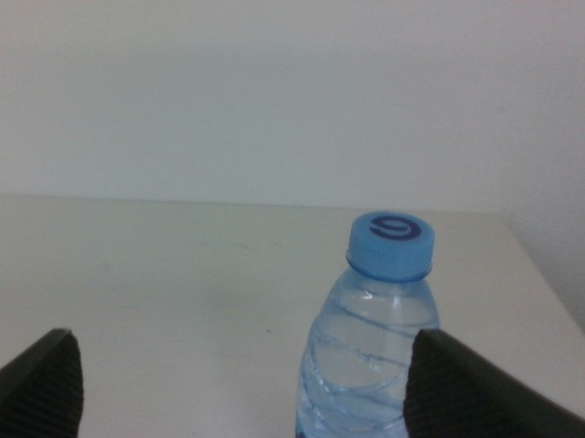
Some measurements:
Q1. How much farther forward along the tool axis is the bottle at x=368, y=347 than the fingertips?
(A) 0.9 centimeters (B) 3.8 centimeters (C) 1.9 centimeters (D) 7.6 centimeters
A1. D

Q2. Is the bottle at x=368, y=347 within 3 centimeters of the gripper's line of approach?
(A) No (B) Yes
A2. A

